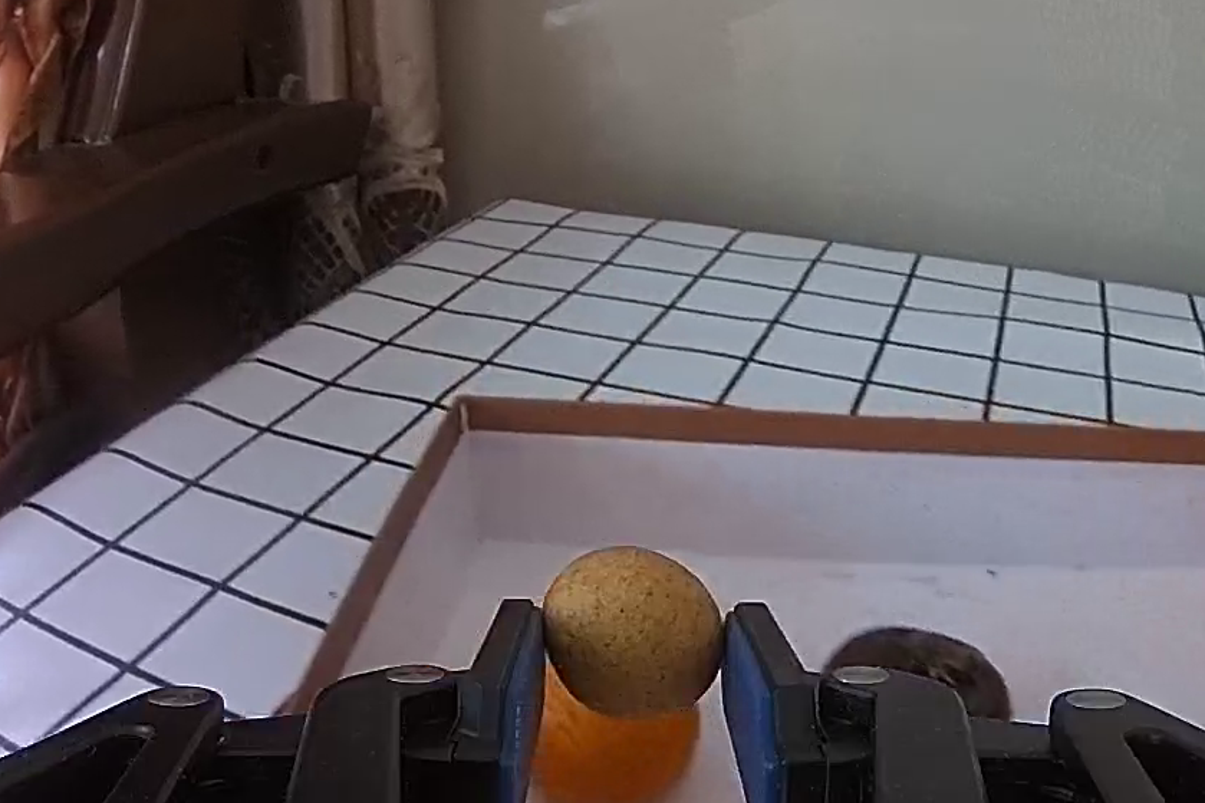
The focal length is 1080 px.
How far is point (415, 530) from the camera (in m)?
0.25
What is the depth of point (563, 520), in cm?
30.0
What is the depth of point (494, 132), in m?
0.65
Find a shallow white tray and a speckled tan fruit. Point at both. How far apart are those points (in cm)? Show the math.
Shallow white tray: pixel (1191, 573), depth ≈ 28.2 cm
Speckled tan fruit: pixel (632, 619), depth ≈ 14.3 cm
Difference across the image ≈ 16.5 cm
Depth difference = 28.2 − 14.3 = 13.9 cm
Total distance = √(difference across the image² + depth difference²) = √(16.5² + 13.9²) = 21.6 cm
